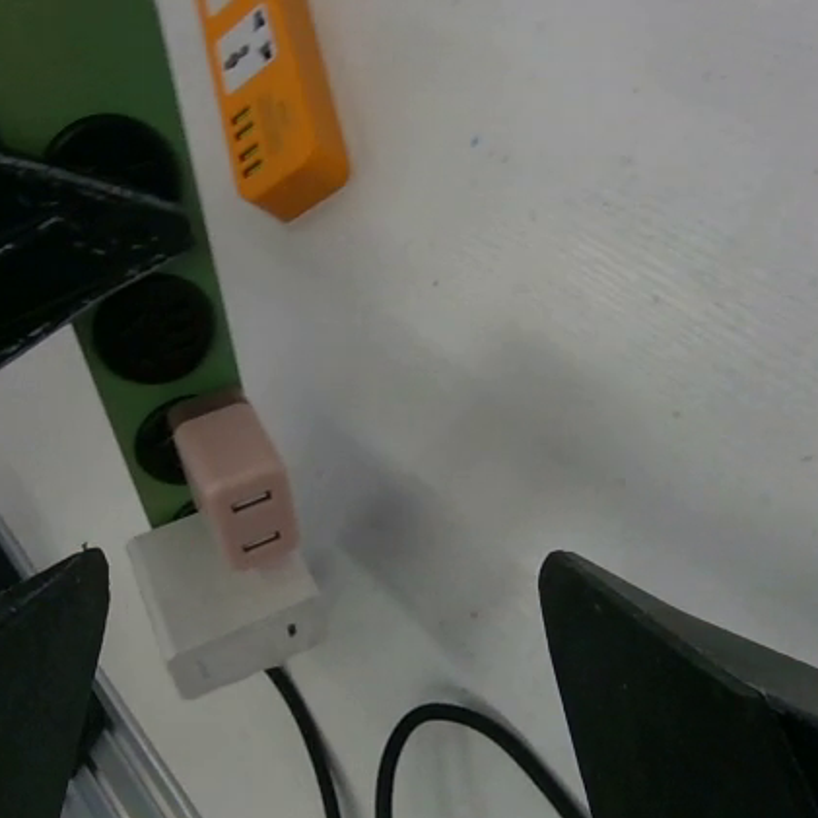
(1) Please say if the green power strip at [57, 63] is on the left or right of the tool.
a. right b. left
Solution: b
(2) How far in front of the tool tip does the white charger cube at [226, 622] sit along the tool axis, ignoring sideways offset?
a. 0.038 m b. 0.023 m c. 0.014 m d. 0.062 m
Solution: a
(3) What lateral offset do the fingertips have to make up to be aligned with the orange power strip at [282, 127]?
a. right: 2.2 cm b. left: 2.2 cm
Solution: b
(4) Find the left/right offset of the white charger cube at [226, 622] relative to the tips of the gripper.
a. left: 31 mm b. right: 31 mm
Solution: a
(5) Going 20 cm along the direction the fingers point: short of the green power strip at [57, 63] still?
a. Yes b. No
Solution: b
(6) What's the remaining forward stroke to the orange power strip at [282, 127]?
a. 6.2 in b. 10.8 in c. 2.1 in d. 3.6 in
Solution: b
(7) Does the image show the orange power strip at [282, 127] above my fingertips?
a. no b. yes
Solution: b
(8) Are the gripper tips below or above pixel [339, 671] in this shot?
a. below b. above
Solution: b
